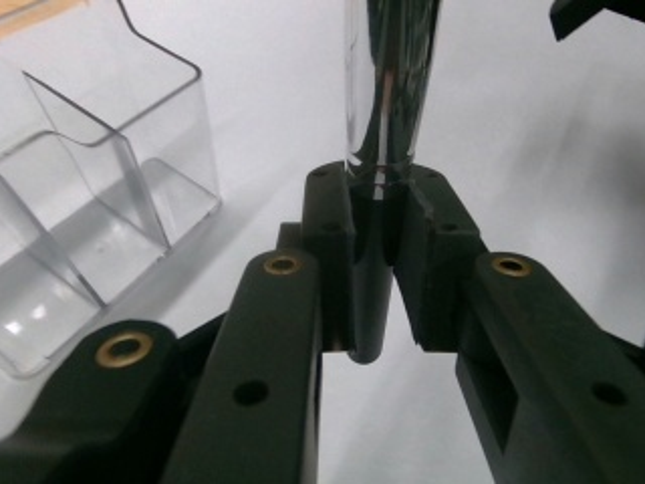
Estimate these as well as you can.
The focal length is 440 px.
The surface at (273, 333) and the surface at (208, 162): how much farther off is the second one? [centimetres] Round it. Approximately 16 centimeters.
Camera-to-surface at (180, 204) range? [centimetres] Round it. Approximately 22 centimeters.
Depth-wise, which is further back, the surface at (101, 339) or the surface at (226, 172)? The surface at (226, 172).
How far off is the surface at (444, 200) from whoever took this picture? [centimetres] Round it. Approximately 10 centimeters.
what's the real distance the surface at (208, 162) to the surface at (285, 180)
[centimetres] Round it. Approximately 6 centimeters.
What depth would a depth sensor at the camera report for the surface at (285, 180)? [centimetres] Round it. Approximately 27 centimeters.
